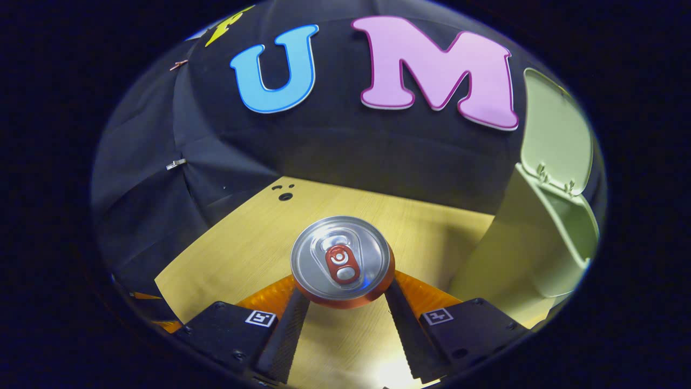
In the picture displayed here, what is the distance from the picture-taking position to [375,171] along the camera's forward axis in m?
0.511

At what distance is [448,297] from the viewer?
7.7 cm

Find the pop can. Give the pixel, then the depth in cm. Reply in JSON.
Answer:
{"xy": [340, 259], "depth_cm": 9.0}

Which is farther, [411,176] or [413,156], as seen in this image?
[411,176]

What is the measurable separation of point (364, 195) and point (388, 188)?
9.4cm

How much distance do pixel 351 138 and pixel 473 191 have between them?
0.388 m

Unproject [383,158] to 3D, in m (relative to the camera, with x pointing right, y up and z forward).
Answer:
(0.105, 0.128, 0.458)

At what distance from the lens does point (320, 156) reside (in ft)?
1.788

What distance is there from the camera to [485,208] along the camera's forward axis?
422 mm

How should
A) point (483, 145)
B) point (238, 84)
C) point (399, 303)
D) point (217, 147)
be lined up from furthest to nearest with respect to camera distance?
point (217, 147) → point (238, 84) → point (483, 145) → point (399, 303)

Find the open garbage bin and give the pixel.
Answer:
[540, 242]

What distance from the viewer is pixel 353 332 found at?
225mm

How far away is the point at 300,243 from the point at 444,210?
0.524 metres

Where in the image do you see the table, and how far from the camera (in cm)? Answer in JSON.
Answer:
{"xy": [254, 238], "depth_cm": 45.2}

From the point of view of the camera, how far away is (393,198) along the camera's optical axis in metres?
0.578

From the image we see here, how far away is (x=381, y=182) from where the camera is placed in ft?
1.778

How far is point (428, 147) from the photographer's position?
0.368 m

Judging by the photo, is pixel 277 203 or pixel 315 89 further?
pixel 277 203

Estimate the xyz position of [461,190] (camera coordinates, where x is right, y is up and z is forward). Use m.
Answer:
(0.336, 0.030, 0.426)

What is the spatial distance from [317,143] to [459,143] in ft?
1.296
